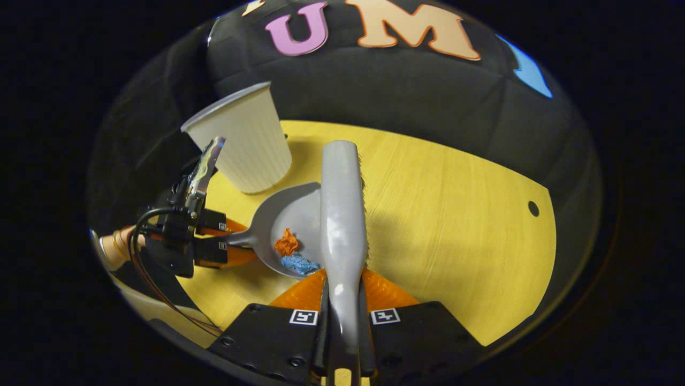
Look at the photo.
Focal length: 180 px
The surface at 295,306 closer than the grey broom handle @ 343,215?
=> Yes
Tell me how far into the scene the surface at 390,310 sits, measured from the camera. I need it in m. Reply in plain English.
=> The surface at 390,310 is at a depth of 0.068 meters.
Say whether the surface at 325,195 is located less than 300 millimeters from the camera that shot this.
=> Yes
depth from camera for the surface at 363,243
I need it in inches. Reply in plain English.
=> The distance between the lens and the surface at 363,243 is 4.5 inches.
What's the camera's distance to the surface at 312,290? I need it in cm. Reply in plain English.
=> The distance from the camera to the surface at 312,290 is 9.9 centimeters.
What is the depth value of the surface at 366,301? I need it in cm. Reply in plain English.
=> The surface at 366,301 lies at roughly 8.7 centimeters from the camera.
